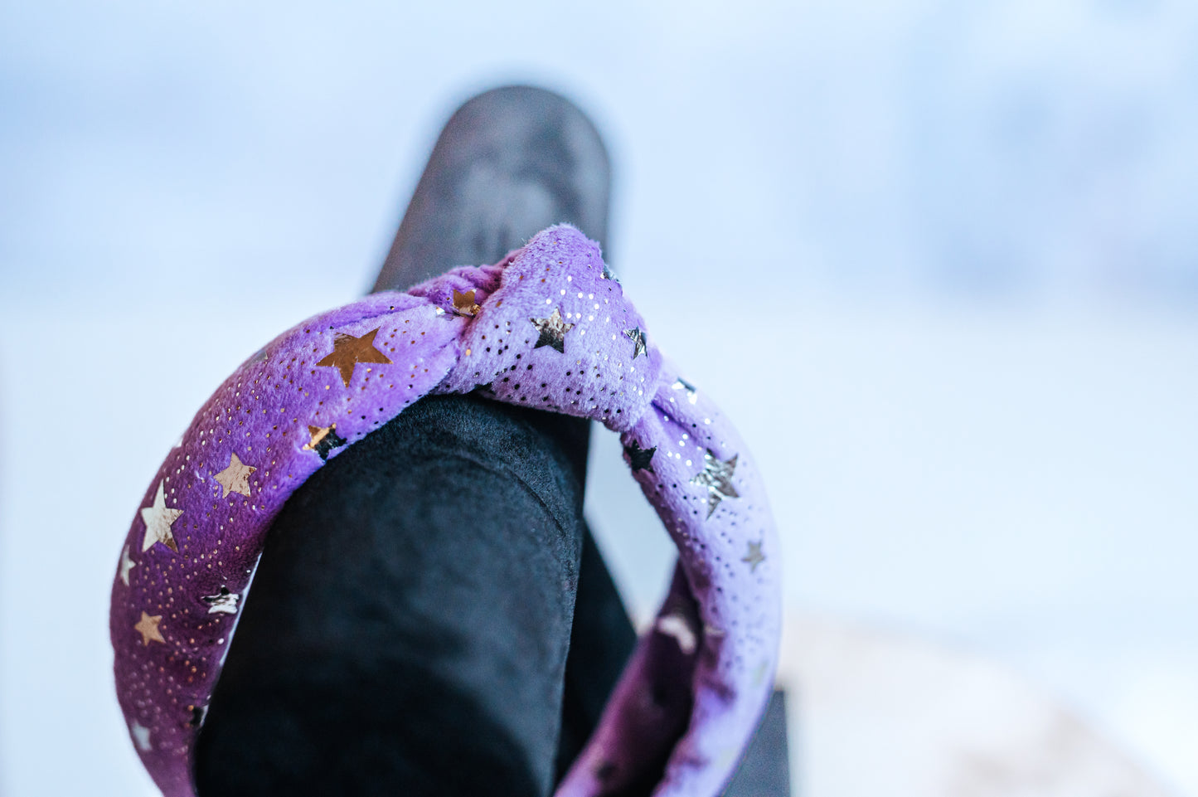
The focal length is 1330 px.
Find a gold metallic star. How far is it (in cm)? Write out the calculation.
Position in the image: (352, 354)
Edge pixels: (317, 365), (376, 349)
Apparent size = sqrt((376 - 317)**2 + (365 - 349)**2) = 61 px
Physical size ~ 1.3 cm
Depth = focal length * physical size / apparent size = 1330 * 1.3 / 61 = 28.3 cm
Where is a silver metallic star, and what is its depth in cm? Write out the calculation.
Position in the image: (159, 522)
Edge pixels: (159, 541), (161, 482)
Apparent size = sqrt((161 - 159)**2 + (541 - 482)**2) = 59 px
Physical size ~ 1.4 cm
Depth = focal length * physical size / apparent size = 1330 * 1.4 / 59 = 31.6 cm
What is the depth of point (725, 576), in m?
0.362
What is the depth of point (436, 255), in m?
0.403
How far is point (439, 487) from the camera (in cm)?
27.3
